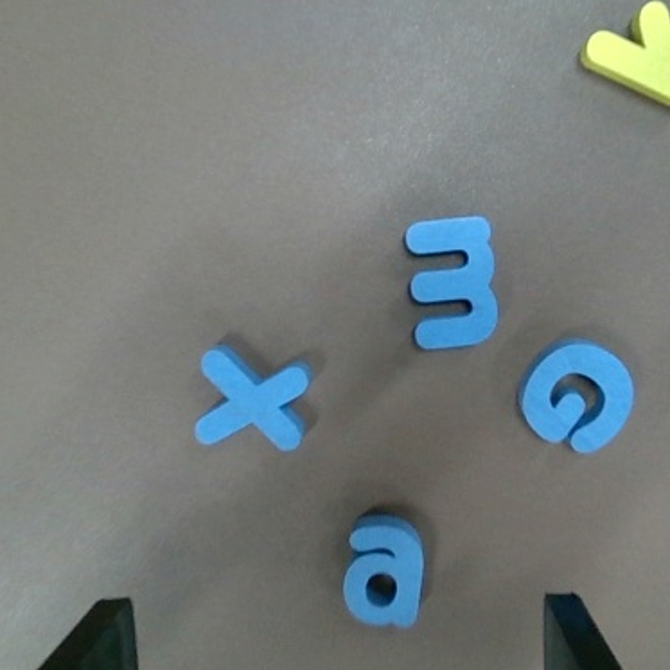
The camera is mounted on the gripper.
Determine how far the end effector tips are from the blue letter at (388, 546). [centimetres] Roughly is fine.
~5cm.
